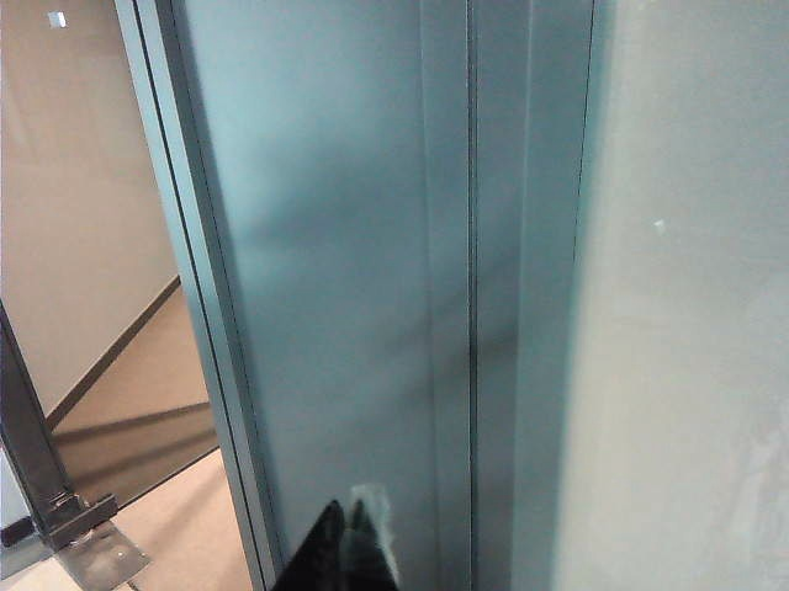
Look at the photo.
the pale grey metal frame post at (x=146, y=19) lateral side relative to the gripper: left
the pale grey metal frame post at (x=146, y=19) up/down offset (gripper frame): up 1.7 in
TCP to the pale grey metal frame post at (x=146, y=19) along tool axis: 13.6 in
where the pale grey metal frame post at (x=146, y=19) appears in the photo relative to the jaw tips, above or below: above
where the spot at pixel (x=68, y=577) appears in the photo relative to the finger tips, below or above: below
